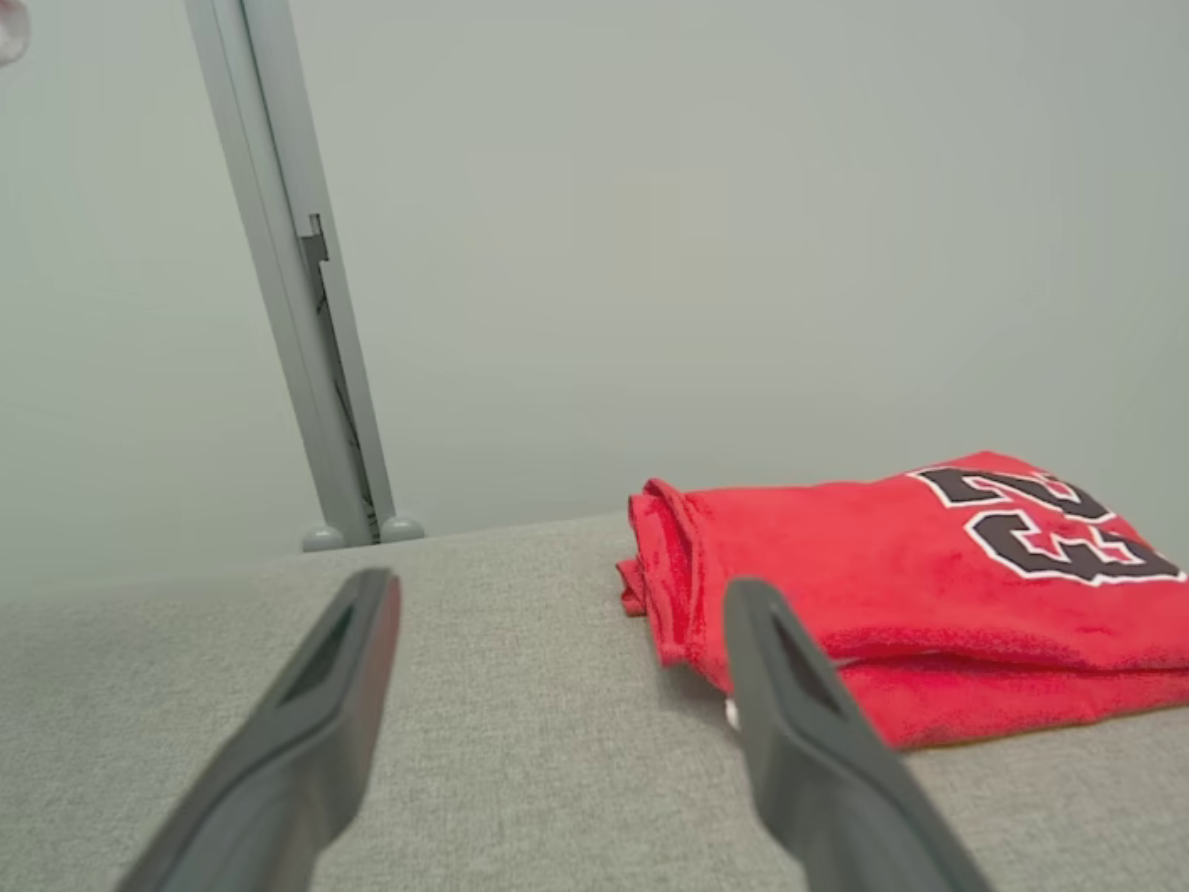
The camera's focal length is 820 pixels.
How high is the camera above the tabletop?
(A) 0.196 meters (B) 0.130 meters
(A)

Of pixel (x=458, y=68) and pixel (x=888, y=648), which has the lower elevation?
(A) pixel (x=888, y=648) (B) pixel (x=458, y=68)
(A)

